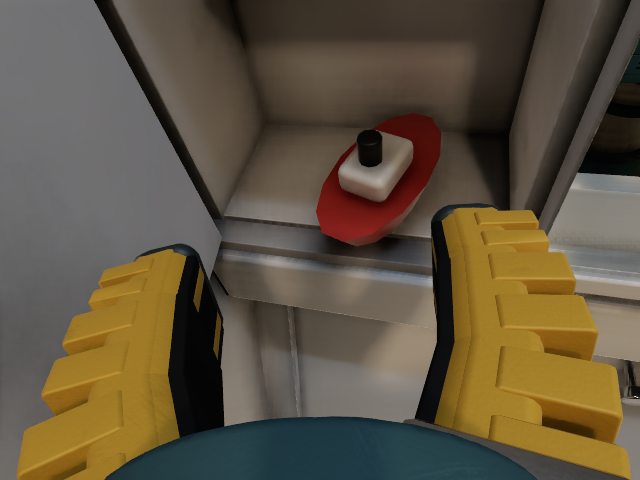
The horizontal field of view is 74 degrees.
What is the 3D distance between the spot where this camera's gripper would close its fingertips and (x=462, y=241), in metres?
0.041

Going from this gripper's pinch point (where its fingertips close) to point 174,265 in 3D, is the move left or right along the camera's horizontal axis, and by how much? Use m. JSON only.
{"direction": "left", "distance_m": 0.038}

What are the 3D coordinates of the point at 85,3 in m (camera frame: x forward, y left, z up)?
(0.145, 0.080, 0.081)

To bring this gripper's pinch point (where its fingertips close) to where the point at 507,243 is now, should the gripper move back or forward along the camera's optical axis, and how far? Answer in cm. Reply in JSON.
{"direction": "back", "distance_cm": 2.4}

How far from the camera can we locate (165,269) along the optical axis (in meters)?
0.108

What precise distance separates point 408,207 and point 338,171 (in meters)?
0.042

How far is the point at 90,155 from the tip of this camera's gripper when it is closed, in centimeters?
9.5

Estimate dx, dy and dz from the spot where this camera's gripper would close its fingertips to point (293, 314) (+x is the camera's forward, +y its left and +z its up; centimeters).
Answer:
(24.6, 2.3, -5.0)

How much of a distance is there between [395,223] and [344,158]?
0.052m

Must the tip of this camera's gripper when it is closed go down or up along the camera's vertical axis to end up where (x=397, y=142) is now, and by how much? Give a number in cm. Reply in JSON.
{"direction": "up", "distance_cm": 6.6}

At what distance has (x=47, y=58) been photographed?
12.9 centimetres

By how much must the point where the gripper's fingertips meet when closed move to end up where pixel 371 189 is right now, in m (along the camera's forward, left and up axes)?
(0.102, -0.027, 0.040)

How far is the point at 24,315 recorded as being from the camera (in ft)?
0.397

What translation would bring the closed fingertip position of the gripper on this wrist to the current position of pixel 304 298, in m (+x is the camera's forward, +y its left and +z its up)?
(0.172, 0.010, -0.026)

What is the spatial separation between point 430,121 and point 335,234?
0.102 m

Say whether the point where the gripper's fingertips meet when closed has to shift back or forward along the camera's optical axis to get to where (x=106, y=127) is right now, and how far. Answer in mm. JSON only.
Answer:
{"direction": "forward", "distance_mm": 38}

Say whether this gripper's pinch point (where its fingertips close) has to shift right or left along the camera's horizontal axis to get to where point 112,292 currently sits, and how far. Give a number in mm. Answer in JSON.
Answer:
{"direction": "left", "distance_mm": 50}

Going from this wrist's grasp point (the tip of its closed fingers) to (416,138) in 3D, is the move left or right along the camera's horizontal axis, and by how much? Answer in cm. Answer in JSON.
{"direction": "right", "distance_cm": 5.8}

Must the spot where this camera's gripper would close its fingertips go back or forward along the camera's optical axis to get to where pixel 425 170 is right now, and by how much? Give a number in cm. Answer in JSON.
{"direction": "forward", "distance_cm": 12.1}

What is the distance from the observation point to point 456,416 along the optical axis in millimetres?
61
